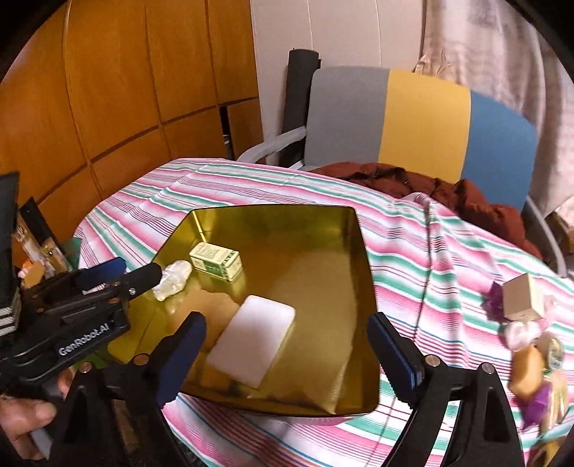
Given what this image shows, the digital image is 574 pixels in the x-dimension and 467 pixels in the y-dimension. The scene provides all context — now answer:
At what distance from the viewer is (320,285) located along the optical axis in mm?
282

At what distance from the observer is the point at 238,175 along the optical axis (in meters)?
0.567

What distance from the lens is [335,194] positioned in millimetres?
447

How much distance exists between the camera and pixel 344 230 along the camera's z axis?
34.3 centimetres

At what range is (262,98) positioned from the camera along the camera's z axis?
1.260 m

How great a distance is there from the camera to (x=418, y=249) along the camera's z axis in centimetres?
31.3

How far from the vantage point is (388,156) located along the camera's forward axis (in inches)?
32.27

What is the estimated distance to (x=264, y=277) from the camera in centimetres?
29.9

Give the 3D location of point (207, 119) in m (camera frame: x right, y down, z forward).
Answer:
(-0.430, -0.721, 0.993)

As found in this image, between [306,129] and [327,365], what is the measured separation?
106.5cm

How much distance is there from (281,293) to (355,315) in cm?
9.7

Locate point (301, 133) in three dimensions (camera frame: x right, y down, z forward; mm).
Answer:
(75, -573, 969)

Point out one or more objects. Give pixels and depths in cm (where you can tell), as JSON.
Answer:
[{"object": "striped tablecloth", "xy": [412, 259], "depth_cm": 29.8}, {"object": "white block", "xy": [253, 338], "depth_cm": 20.6}, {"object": "crumpled clear wrapper", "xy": [174, 278]}, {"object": "small cream cube box", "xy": [521, 296]}]

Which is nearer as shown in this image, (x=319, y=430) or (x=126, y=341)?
(x=319, y=430)

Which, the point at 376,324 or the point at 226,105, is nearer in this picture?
the point at 376,324

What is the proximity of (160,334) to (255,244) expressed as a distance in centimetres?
19.8

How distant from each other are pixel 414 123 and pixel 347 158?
36.8 centimetres

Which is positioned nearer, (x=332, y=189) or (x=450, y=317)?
(x=450, y=317)
